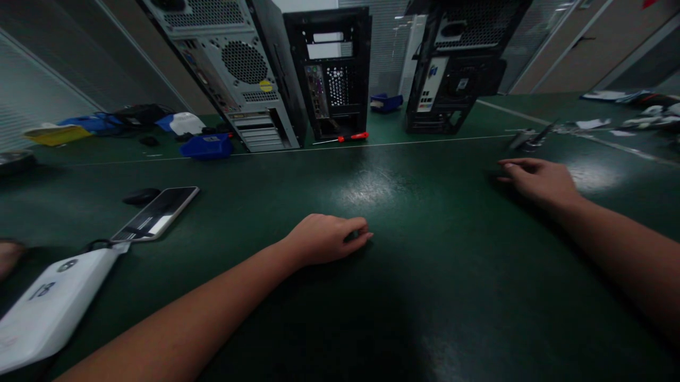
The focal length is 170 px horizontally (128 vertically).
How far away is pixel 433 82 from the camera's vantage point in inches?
18.07

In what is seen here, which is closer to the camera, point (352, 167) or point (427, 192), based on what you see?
point (427, 192)

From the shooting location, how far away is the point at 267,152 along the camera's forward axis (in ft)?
1.84

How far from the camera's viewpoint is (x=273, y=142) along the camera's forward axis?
52.7 cm

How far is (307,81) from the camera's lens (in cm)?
44.2

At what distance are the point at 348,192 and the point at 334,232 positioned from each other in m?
0.16

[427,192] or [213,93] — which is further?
[213,93]

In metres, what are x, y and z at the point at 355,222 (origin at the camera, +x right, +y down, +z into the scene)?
(0.017, 0.061, 0.236)

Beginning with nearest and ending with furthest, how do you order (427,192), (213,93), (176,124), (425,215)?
(425,215)
(427,192)
(213,93)
(176,124)

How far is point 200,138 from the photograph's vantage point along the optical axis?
0.56m

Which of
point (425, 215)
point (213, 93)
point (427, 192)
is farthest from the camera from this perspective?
point (213, 93)

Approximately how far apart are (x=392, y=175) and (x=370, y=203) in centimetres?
13.4

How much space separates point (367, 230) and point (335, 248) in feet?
0.22

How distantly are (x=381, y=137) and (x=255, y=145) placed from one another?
432 millimetres

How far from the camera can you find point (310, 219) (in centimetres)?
25.1

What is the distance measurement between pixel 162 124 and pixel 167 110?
0.30 meters

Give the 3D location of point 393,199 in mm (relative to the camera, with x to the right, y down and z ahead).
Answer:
(101, 26, 336)

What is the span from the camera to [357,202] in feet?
1.09

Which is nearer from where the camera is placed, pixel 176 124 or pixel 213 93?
pixel 213 93

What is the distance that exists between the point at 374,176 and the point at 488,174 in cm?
26.6

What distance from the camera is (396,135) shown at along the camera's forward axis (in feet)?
2.01

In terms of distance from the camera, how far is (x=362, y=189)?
367mm

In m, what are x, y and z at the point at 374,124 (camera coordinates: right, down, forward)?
(0.135, -0.385, 0.728)
